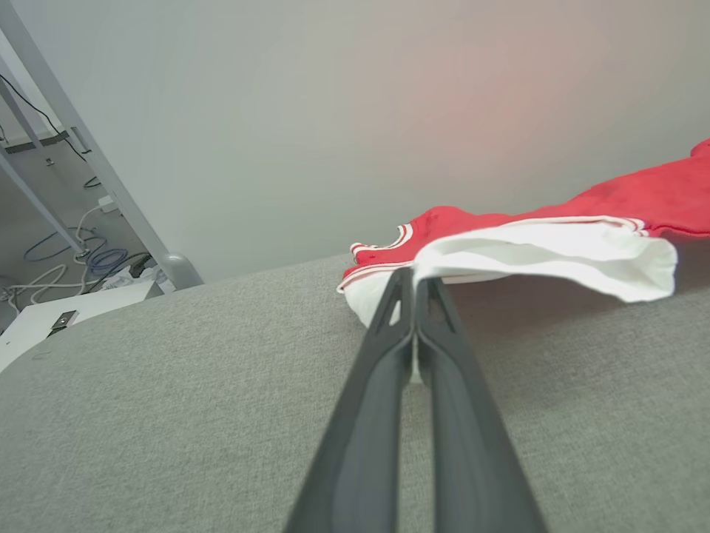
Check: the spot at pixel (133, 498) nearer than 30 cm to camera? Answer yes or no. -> yes
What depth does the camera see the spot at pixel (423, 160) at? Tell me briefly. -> It's 49.9 cm away.
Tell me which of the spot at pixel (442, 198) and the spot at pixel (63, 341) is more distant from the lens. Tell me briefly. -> The spot at pixel (442, 198), it's more distant.
